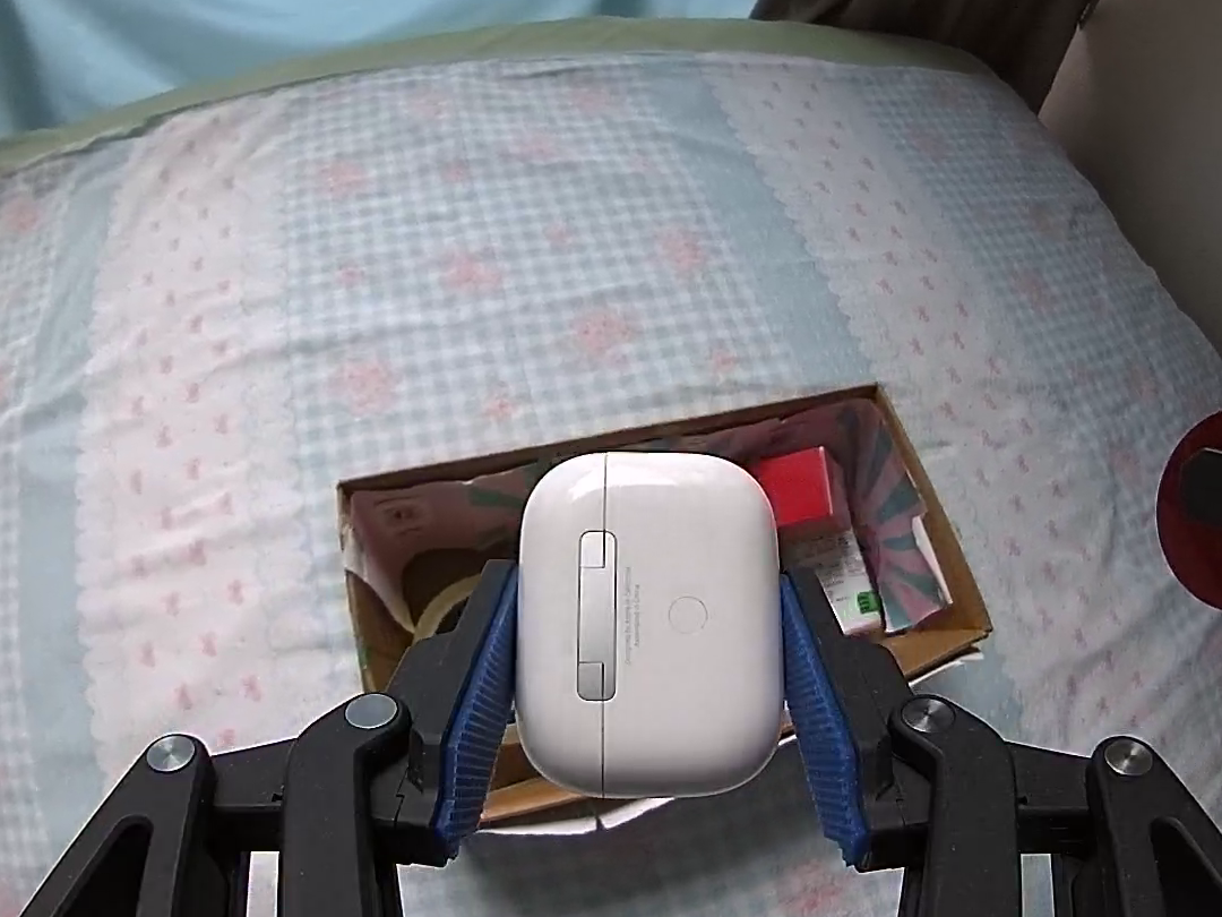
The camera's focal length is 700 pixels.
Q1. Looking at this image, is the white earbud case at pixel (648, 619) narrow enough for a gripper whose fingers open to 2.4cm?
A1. no

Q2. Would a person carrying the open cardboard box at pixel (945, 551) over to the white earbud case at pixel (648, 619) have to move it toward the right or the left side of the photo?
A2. left

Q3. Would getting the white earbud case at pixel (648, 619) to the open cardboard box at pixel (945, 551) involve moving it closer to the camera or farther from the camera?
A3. farther

